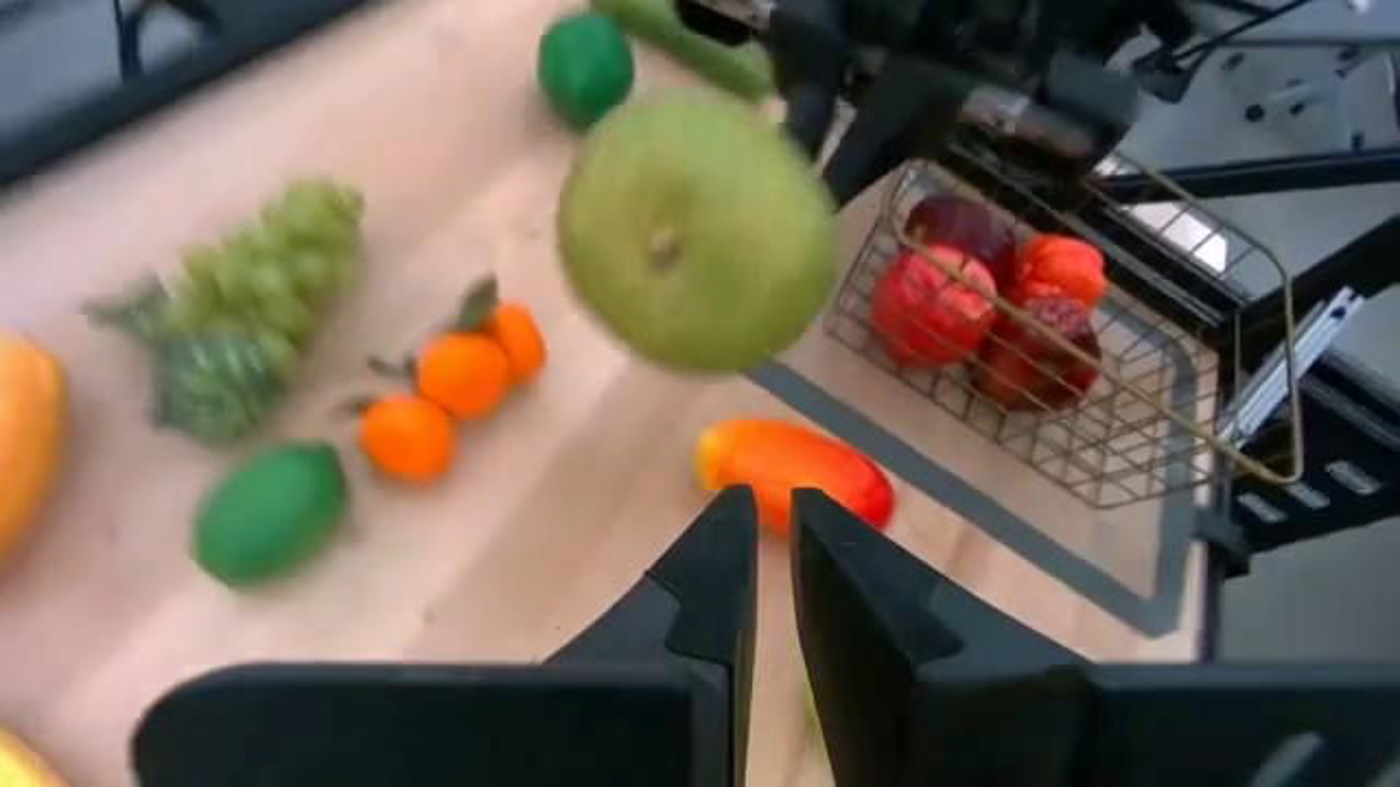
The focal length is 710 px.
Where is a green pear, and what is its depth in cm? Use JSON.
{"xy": [696, 208], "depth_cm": 17.7}
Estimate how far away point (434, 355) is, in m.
0.344
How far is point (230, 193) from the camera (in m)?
0.397
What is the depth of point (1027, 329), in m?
0.439
